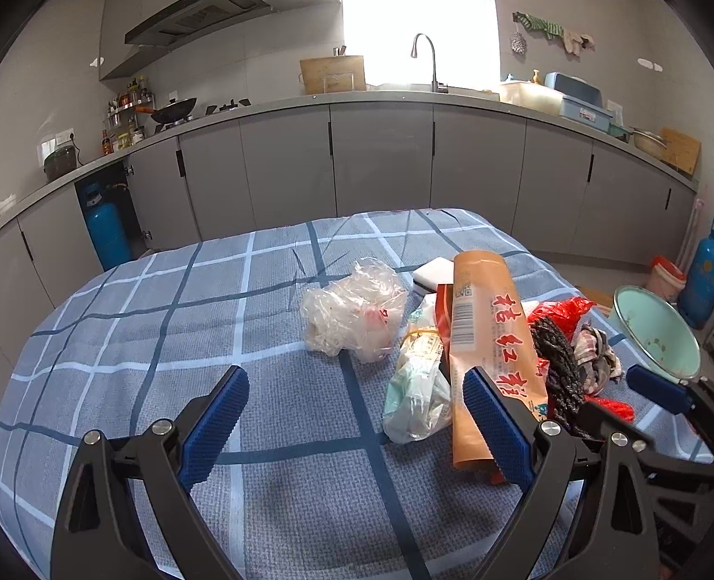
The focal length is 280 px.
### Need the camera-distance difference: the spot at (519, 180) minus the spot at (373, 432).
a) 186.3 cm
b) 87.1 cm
b)

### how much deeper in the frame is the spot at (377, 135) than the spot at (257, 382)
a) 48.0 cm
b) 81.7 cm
b)

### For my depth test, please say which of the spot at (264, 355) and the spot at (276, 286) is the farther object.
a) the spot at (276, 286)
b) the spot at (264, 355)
a)

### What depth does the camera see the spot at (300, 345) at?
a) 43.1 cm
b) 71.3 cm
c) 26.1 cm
c)

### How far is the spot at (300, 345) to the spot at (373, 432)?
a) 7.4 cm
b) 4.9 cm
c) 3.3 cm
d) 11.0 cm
d)

